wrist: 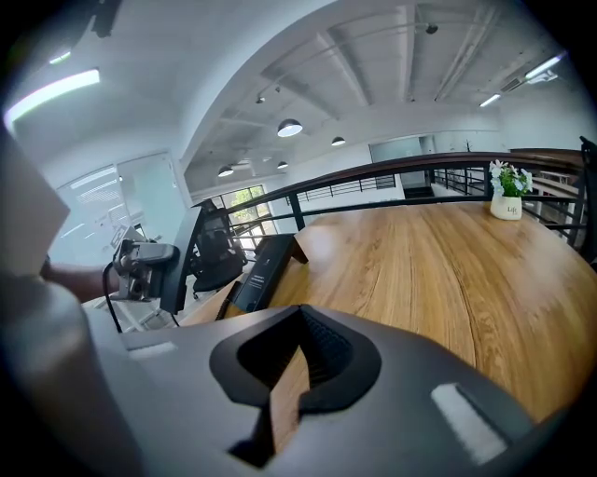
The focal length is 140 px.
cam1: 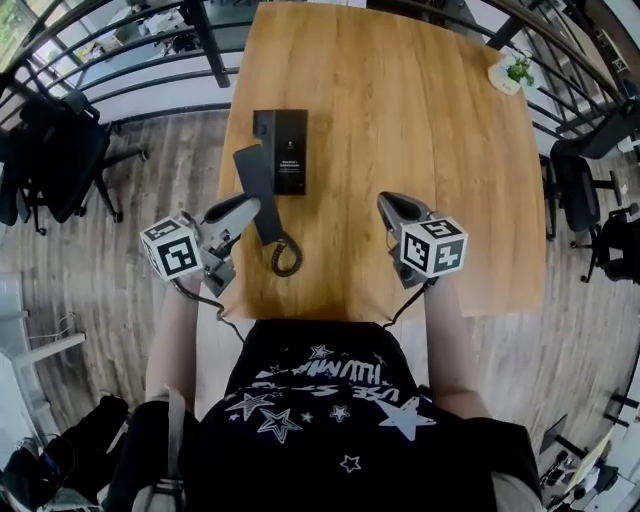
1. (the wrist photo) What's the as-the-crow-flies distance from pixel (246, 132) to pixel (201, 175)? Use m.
1.91 metres.
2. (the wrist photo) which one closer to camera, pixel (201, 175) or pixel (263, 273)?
Pixel (263, 273).
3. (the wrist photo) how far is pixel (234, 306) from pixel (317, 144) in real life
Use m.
5.65 metres.
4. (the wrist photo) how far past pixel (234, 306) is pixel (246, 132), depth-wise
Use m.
3.17 metres.
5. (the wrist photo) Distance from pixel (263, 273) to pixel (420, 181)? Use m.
6.00 metres.
